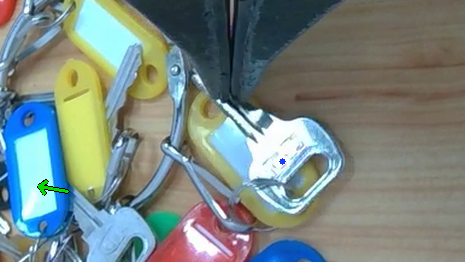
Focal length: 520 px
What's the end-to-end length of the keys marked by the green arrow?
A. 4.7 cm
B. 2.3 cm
A. 4.7 cm
